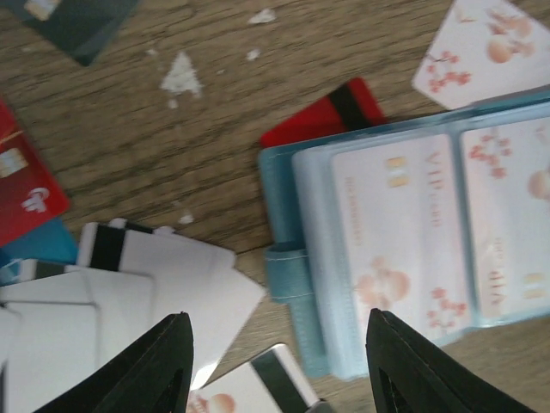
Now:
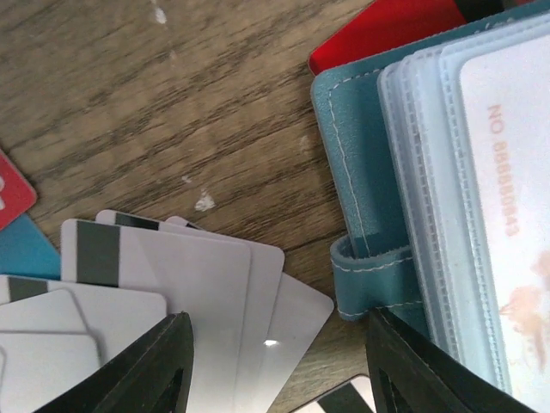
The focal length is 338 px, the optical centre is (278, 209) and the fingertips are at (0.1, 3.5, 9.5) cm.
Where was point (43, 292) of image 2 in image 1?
[60, 273]
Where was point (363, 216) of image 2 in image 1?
[283, 233]
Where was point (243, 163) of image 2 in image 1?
[214, 196]
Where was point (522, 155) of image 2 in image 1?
[363, 203]
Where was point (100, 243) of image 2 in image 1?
[110, 240]
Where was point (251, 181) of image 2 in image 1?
[218, 207]
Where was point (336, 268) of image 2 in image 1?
[267, 260]
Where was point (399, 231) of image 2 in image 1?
[301, 240]
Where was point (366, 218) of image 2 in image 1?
[285, 234]
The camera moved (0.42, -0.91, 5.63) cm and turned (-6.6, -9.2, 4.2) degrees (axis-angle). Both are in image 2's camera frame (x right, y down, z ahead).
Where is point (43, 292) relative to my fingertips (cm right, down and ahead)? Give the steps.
Same point in image 1: (60, 273)
Lens distortion: small
Corrected for the turn = (60, 273) rotated by (6.6, 9.2, -4.2) degrees = (136, 242)
Disparity in x = 136 - 43 = 93 px
Pixels from centre = 136 - 278 = -142 px
Depth = (focal length * move right - pixels from centre * move ahead) / disparity = (338 * 0.42 - (-142) * 5.63) / 93 = (141.96 - (-799.46)) / 93 = 941.42 / 93 = 10.1 cm
Right of the camera = (x - centre x) * depth / focal length = (43 - 278) * 10.1 / 338 = -7.0 cm
Down from the camera = (y - centre y) * depth / focal length = (292 - 209) * 10.1 / 338 = 2.5 cm
Offset = (right, down, depth) - fingertips = (-7.0, 2.5, 10.1) - (0.1, 3.5, 9.5) = (-7.1, -1.0, 0.6) cm
Between the fingers? no
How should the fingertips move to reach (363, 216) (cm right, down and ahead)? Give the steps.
Same point in image 1: (283, 233)
Lens distortion: small
Corrected for the turn = (283, 233) rotated by (6.6, 9.2, -4.2) degrees = (338, 192)
Disparity in x = 338 - 363 = -25 px
Pixels from centre = 338 - 278 = 60 px
Depth = (focal length * move right - pixels from centre * move ahead) / disparity = (338 * 0.42 - 60 * 5.63) / (-25) = (141.96 - 337.8) / (-25) = -195.84 / (-25) = 7.8 cm
Right of the camera = (x - centre x) * depth / focal length = (363 - 278) * 7.8 / 338 = 2.0 cm
Down from the camera = (y - centre y) * depth / focal length = (216 - 209) * 7.8 / 338 = 0.2 cm
Offset = (right, down, depth) - fingertips = (2.0, 0.2, 7.8) - (0.1, 3.5, 9.5) = (1.9, -3.3, -1.7) cm
Between the fingers? no
